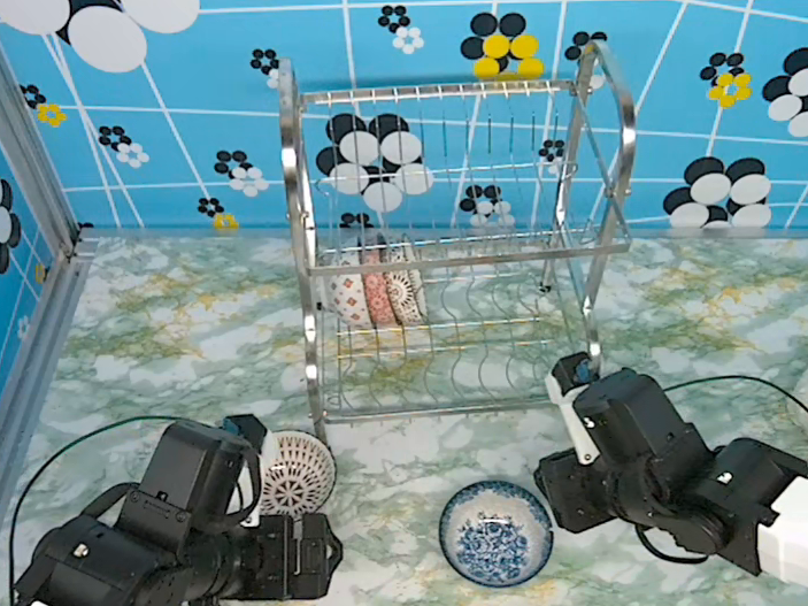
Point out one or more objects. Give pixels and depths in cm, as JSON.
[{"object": "black leaf patterned bowl", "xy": [382, 312], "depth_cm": 100.2}, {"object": "green patterned white bowl", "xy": [347, 289], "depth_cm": 98.8}]
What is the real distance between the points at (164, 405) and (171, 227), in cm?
33.3
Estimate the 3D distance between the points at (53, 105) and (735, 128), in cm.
89.3
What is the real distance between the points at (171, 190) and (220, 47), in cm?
25.7
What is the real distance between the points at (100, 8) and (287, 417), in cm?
53.4
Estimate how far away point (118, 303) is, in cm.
115.4
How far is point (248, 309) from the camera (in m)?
1.14
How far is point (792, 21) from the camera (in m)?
1.01
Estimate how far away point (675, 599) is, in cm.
89.1
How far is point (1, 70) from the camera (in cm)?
103.8
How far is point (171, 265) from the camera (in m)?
1.20
